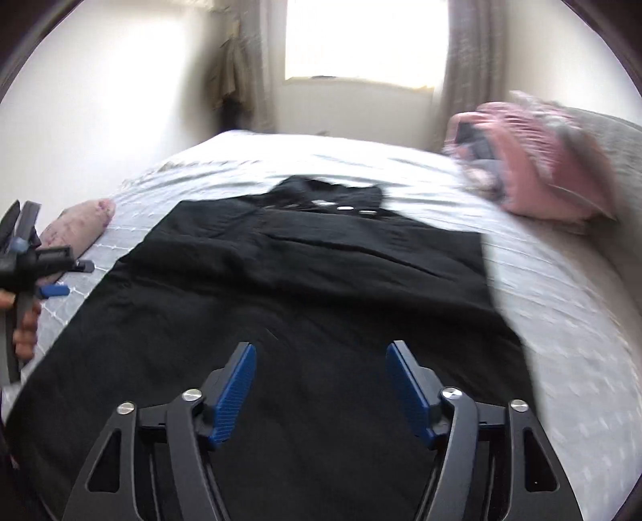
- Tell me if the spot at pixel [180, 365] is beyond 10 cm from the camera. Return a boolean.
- True
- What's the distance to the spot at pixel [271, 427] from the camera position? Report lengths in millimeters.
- Estimated at 179 mm.
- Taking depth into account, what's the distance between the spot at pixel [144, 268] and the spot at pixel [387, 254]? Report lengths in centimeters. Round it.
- They're about 35 cm apart.
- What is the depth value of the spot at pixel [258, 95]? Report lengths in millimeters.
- Roughly 1654 mm from the viewpoint.
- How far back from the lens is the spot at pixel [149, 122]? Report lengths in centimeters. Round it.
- I'd estimate 109 cm.
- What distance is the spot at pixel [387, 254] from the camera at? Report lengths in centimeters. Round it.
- Approximately 31 cm.
